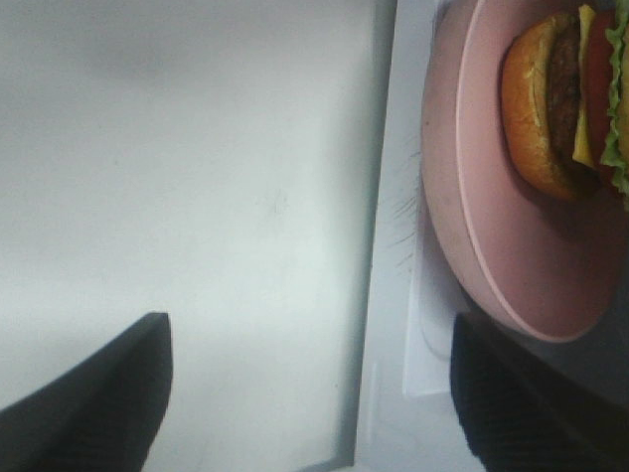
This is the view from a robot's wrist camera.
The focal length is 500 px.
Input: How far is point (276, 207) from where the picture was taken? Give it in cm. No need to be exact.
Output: The depth is 25 cm.
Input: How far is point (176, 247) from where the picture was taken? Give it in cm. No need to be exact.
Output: The depth is 22 cm.
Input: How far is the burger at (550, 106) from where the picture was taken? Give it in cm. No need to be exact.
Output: The depth is 27 cm.
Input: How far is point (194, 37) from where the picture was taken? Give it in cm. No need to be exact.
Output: The depth is 22 cm.
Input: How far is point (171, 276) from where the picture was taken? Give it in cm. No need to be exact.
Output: The depth is 22 cm.
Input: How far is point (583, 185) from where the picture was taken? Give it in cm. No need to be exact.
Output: The depth is 28 cm.
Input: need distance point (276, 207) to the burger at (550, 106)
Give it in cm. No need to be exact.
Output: Just about 16 cm.
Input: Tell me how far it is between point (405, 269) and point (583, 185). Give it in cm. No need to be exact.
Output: Straight line: 14 cm.
